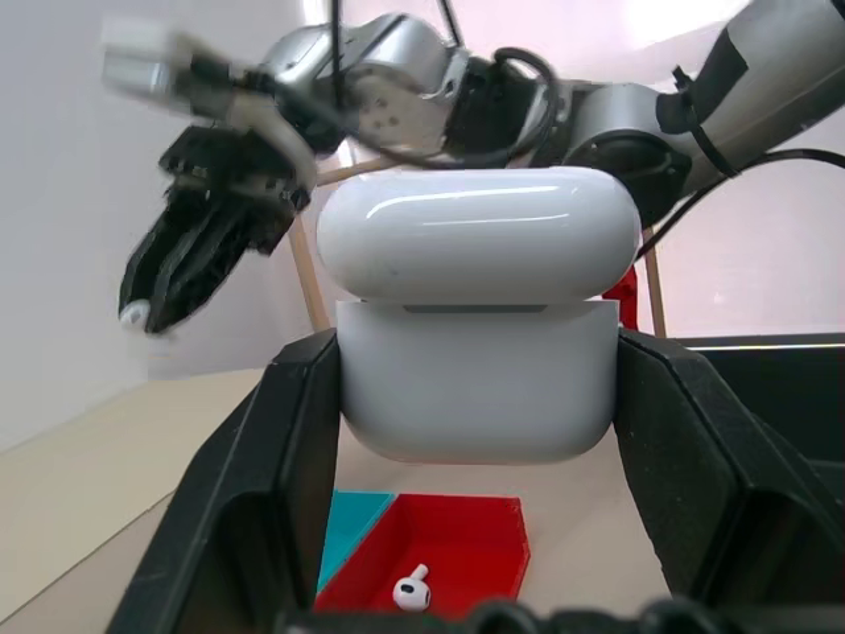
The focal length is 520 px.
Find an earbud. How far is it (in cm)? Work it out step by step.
Location: (412, 593)
Opposite edges: (395, 587), (428, 587)
Apparent size = 428 - 395 = 33 px
Physical size ≈ 1.7 cm
Depth = focal length × physical size / apparent size = 520 × 1.7 / 33 = 26.8 cm
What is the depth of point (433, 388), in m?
0.088
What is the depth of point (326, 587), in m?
0.251
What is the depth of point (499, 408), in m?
0.087
